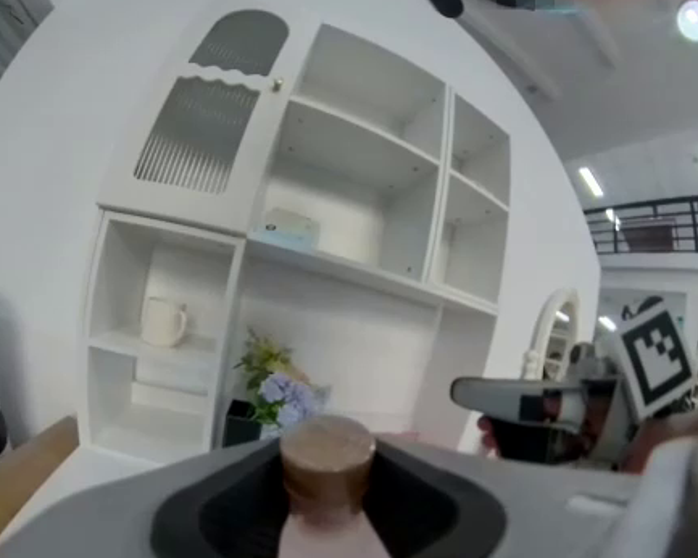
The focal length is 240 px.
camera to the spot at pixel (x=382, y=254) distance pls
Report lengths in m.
Around 0.762 m.
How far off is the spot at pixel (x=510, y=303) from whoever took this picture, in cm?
Around 105.2 cm.
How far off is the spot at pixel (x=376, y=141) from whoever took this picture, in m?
Around 0.556 m.
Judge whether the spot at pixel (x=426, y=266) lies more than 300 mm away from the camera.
Yes.
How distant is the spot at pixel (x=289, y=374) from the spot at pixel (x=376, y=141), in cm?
Around 61.5 cm.
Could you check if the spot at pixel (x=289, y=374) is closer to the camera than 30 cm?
No.
